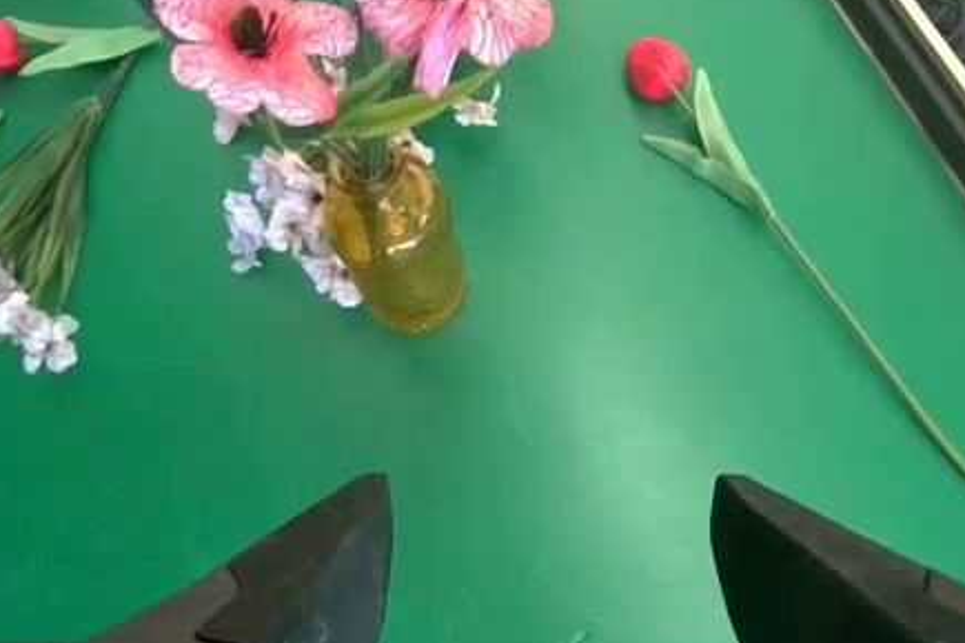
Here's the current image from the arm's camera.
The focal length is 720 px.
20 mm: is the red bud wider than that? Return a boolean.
true
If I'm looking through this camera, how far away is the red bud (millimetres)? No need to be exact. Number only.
451
